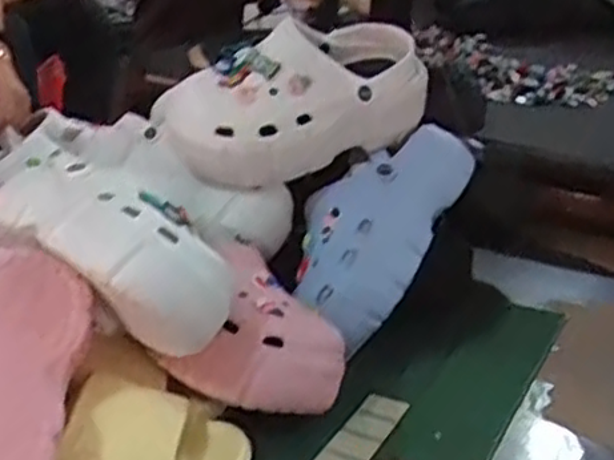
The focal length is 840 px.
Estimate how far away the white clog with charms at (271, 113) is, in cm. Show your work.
Endpoints: (168, 141), (415, 50)
Real size ≈ 24.6 cm
Size in pixels = √((415 - 168)² + (141 - 50)²) = 263 px
Depth = focal length · real size / size in pixels = 840 · 24.6 / 263 = 78.6 cm
